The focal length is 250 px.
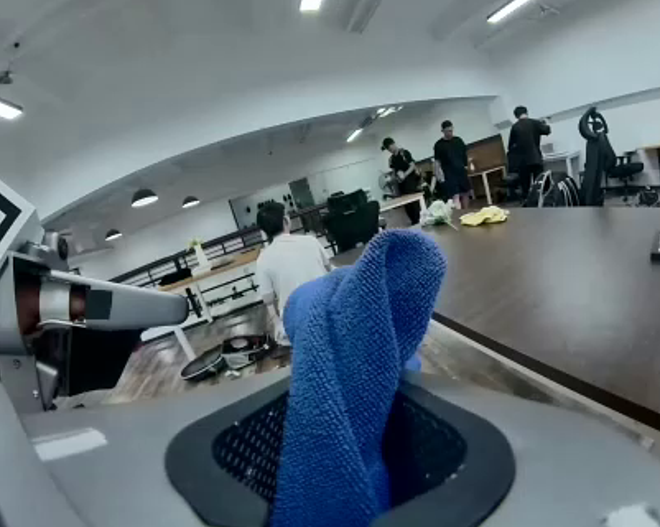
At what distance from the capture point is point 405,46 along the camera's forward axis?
295.4cm

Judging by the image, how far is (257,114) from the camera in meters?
2.774

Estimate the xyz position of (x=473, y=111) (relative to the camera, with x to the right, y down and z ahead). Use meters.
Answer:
(3.004, -3.201, 4.216)

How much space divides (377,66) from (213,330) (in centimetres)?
420.9

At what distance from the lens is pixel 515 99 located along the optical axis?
325.5 centimetres

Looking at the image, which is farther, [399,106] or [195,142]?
[399,106]

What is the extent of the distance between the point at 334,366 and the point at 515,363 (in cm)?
35.8

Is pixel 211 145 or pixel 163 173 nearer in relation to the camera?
pixel 211 145

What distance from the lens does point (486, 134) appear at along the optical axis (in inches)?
165.67

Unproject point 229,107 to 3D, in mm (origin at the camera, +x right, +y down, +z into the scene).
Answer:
(-1277, -1919, 2667)

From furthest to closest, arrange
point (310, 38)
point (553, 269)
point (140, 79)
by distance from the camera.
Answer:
point (310, 38) → point (140, 79) → point (553, 269)

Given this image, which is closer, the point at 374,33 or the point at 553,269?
the point at 553,269

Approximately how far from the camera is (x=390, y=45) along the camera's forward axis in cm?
290.1

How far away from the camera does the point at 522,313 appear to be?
0.346m

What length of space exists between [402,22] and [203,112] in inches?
126.79

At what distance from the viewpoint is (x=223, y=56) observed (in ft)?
8.052

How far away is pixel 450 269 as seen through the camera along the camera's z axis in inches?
23.97

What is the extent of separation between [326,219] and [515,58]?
180.35 inches

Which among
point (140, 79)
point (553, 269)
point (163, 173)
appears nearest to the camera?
point (553, 269)

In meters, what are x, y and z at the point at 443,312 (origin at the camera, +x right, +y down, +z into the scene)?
(0.219, 0.096, 0.450)

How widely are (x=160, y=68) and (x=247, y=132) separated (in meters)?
1.487

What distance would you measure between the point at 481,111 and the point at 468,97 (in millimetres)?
928

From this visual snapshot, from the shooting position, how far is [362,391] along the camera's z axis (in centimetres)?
7.9
